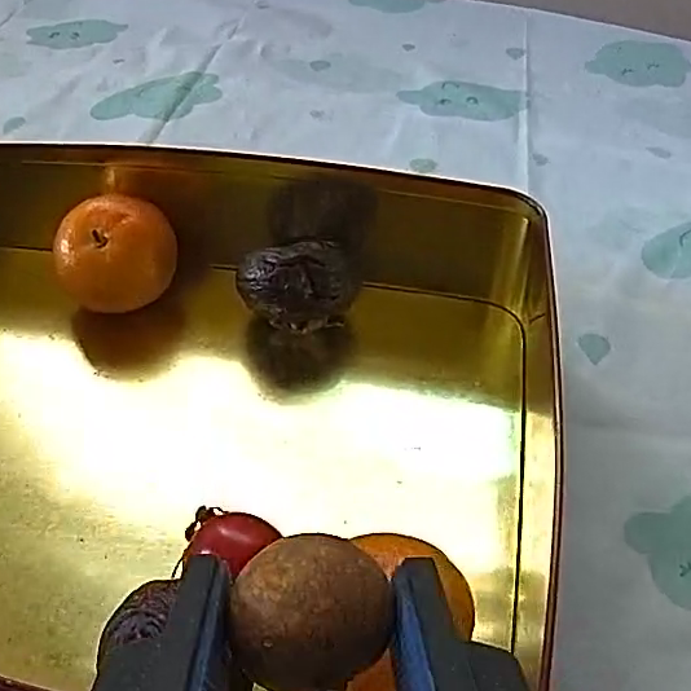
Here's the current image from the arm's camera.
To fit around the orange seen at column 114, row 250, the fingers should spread 1.6 inches.
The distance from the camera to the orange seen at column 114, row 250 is 9.7 inches.
